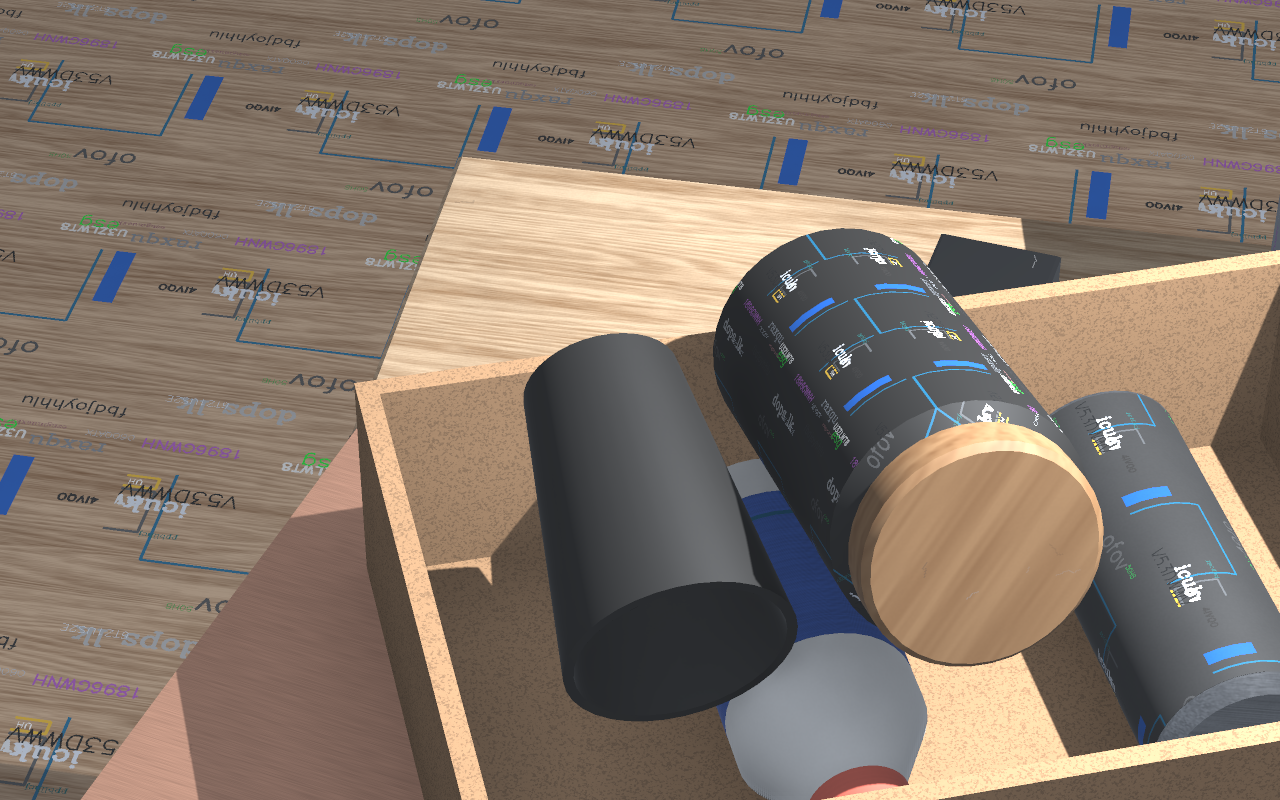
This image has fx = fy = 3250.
Question: From the camera, how far is the cup at (646, 538)?
Answer: Approximately 34.1in

Question: does the spot at pixel (181, 614) sit closer to the lens than the jar at (907, 448) does
True or false?
Answer: False

Question: Which is farther out, the spot at pixel (223, 347) or the can at (1169, 580)?
Answer: The spot at pixel (223, 347)

Question: Depth of the spot at pixel (857, 345) from the viewer?
Answer: Approximately 34.8in

